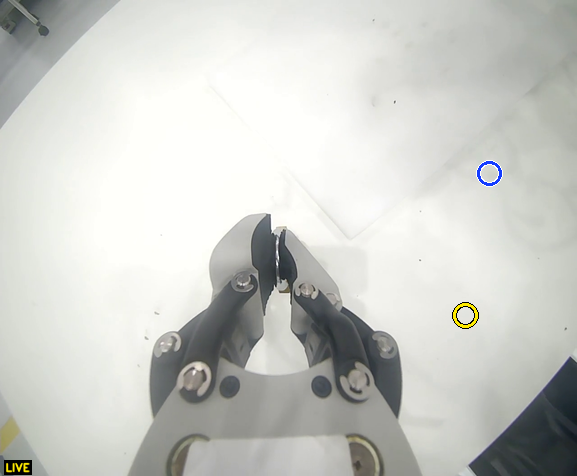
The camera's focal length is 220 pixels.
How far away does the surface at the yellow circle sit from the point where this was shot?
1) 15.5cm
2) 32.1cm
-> 1
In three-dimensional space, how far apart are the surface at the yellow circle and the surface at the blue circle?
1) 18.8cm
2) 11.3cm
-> 2
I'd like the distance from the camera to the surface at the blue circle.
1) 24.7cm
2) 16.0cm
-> 2
